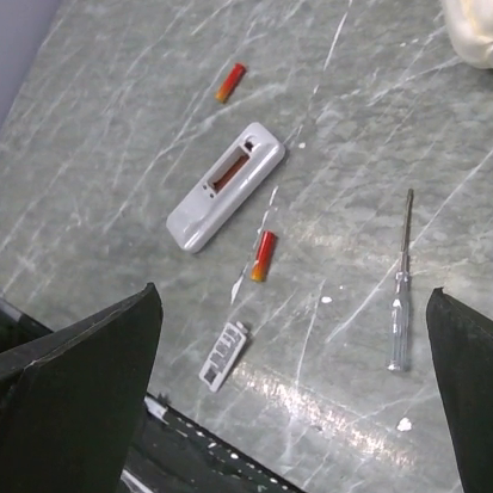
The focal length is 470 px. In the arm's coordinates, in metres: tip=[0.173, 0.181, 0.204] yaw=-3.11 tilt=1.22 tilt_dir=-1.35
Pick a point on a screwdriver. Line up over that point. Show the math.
Screwdriver: pixel (401, 304)
Spot straight below the gripper: (440, 348)
Gap right in the image ≈ -0.025 m
Gap up in the image ≈ 0.032 m
Image right, in the arm's axes = (cos(yaw), sin(yaw)) = (cos(-3.11), sin(-3.11)) = (-1.000, -0.032)
Image up, in the arm's axes = (-sin(yaw), cos(yaw)) = (0.032, -1.000)
Move = gap right × image right + gap up × image up = -0.025 × (-1.000, -0.032) + 0.032 × (0.032, -1.000) = (0.026, -0.031) m
Goal = tip + move = (0.173, 0.181) + (0.026, -0.031) = (0.199, 0.150) m
Distance to move = √(0.026² + (-0.031)²) = 0.040 m
Lined up already (within 0.02 m)? 0.040 ≥ 0.02, so no
